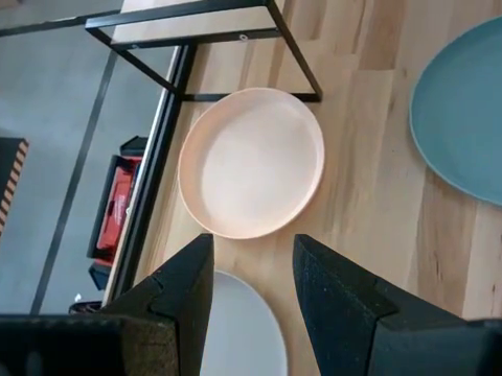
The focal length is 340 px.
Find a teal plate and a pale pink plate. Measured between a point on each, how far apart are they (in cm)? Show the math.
Teal plate: at (483, 118), depth ≈ 31.4 cm
Pale pink plate: at (251, 161), depth ≈ 41.8 cm
Difference in the image plane ≈ 21.2 cm
Depth difference = 41.8 - 31.4 = 10.4 cm
Total distance = √(difference in the image plane² + depth difference²) = √(21.2² + 10.4²) = 23.6 cm
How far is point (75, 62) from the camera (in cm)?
215.2
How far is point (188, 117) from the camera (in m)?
0.483
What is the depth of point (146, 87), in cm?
178.3
